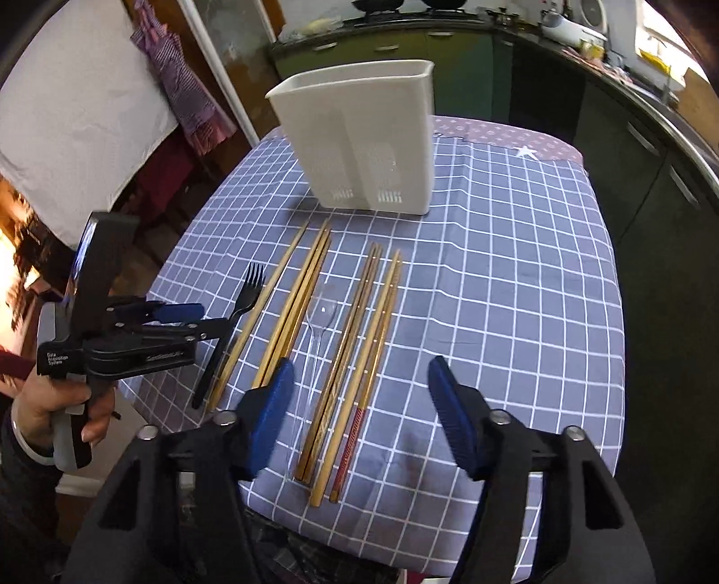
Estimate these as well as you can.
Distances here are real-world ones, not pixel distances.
What's the distance between point (401,443) and point (248,378)?
150 mm
Tell which is farther away: point (193,201) or point (483,475).
point (193,201)
What depth would a depth sensor at the camera report for point (344,422)?
203 mm
400 mm: is point (401,443) farther than that from the camera? True or false?
false
How much distance separates the camera from point (163,329)?
156 mm
